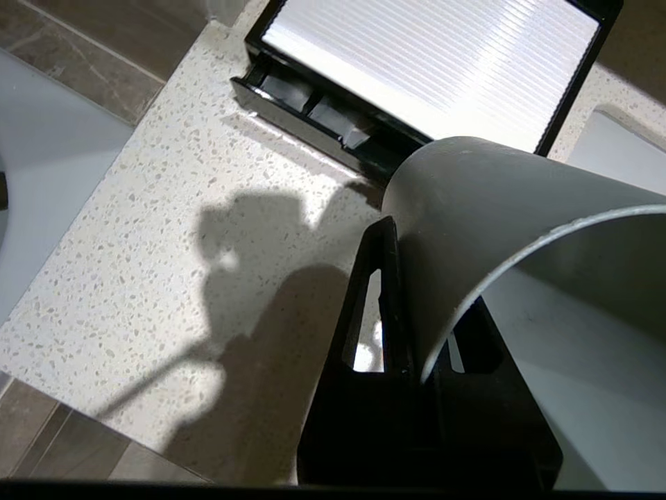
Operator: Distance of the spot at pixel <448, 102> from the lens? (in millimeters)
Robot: 301
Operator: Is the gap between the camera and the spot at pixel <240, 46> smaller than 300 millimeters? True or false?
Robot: False.
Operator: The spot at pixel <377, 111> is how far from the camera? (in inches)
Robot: 11.7
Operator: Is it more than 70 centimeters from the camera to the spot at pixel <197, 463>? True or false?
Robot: False.
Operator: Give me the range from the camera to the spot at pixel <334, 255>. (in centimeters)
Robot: 35.5
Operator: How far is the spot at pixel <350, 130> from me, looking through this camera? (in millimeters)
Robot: 328
